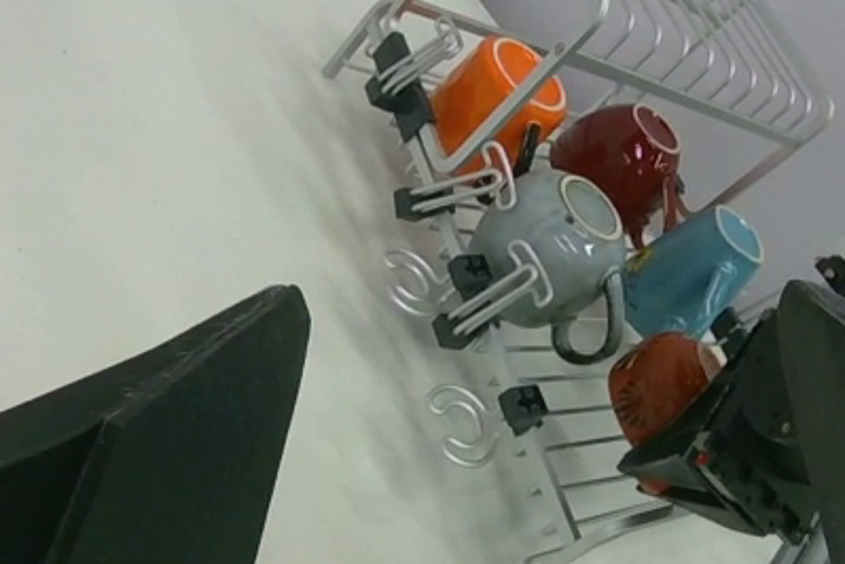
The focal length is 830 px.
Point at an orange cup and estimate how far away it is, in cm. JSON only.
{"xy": [496, 68], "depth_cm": 59.1}
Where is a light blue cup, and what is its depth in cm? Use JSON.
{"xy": [695, 270], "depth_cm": 62.1}
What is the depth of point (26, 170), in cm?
44.4
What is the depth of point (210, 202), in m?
0.515
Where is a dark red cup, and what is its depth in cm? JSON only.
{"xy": [619, 145], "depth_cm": 69.7}
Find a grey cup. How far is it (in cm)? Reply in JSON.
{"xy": [562, 217], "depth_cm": 52.2}
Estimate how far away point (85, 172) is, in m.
0.469
